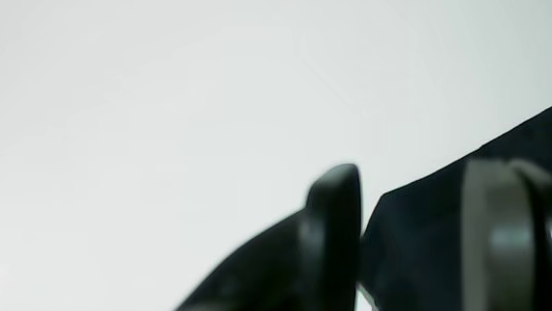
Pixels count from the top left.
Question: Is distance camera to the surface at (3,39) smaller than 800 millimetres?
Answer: Yes.

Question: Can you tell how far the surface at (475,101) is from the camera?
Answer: 371 millimetres.

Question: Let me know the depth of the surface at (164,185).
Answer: 361 millimetres.

